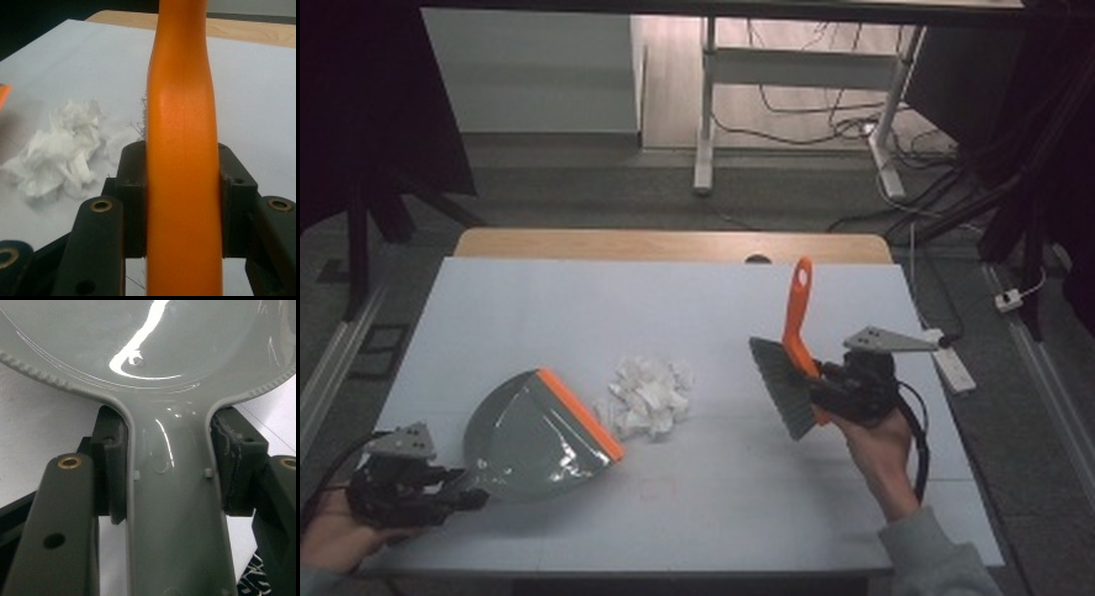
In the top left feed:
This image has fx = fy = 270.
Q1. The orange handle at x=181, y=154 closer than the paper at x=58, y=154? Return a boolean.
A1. true

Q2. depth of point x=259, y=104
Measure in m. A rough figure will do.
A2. ~0.28 m

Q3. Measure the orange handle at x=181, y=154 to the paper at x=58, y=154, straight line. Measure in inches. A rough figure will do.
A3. ~7 in

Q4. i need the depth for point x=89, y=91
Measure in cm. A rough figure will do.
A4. ~38 cm

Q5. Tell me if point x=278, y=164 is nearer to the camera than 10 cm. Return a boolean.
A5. false

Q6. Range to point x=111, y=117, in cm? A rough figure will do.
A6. ~33 cm

